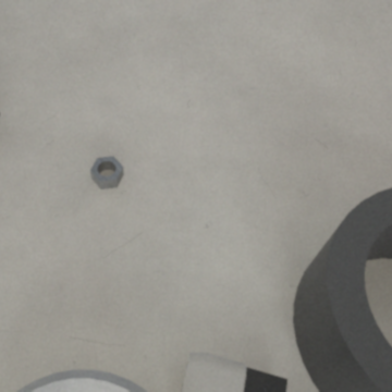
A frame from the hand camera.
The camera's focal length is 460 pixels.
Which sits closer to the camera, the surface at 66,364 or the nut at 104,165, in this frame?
the surface at 66,364
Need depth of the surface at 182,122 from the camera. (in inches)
11.2 inches
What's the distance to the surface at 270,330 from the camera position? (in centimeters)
22.3 centimeters
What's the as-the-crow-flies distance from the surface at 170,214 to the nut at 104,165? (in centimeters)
4.7 centimeters
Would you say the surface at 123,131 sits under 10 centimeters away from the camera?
no
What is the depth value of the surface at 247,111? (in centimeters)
29.4 centimeters
